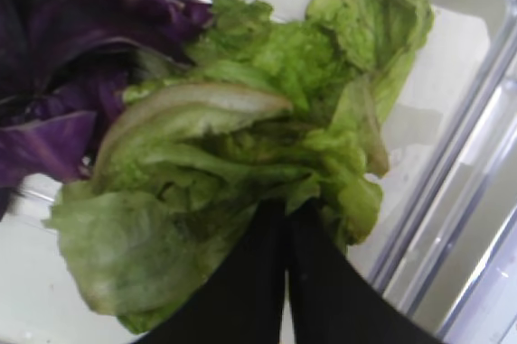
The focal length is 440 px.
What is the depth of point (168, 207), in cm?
11.7
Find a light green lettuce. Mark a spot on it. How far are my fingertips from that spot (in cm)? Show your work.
Where the fingertips would meet: pixel (286, 235), depth ≈ 11.9 cm
Light green lettuce: pixel (267, 137), depth ≈ 11.0 cm
Forward = object depth − fingertip depth = 11.0 − 11.9 = -0.9 cm
Right of the fingertips ≈ -0.5 cm
Down from the fingertips ≈ -2.7 cm
Distance = √(forward² + right² + down²) = √((-0.9)² + (-0.5)² + (-2.7)²) = 2.9 cm
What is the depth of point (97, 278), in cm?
12.1
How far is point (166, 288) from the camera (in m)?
0.122
